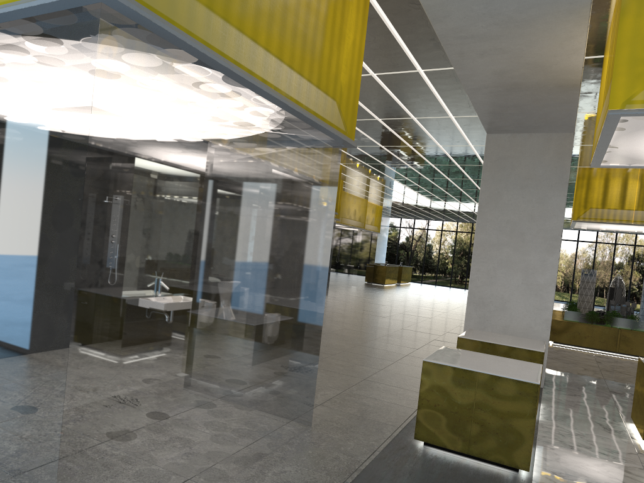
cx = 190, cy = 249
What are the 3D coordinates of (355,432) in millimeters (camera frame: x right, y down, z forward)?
(2220, 2492, 7322)

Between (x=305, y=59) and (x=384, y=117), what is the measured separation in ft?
29.1

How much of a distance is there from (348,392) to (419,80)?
242 inches

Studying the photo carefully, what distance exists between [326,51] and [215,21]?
7.87 ft

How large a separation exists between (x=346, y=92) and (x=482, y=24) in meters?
1.75

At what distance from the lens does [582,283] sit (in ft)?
63.8

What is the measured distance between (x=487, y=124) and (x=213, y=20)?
918 cm

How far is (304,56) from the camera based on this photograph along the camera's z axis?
5.70 meters

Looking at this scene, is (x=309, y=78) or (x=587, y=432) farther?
(x=587, y=432)

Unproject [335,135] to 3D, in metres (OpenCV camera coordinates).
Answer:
(1.78, -1.41, 6.63)

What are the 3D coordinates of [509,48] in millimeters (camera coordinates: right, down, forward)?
(4242, -2681, 7140)

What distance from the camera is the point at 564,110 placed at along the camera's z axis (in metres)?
9.65

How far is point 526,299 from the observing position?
11.5 meters

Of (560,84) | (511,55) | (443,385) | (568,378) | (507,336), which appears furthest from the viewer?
(568,378)

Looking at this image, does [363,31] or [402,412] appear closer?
[363,31]

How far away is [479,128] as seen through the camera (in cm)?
1376

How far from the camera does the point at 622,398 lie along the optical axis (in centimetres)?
1108

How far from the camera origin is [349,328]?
1682 cm

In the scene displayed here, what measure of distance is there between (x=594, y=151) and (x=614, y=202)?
12.0 m

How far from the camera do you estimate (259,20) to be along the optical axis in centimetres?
483

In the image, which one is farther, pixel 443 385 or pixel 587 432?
pixel 587 432

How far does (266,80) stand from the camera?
5.06m

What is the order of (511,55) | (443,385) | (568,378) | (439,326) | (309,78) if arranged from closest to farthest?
(309,78)
(443,385)
(511,55)
(568,378)
(439,326)
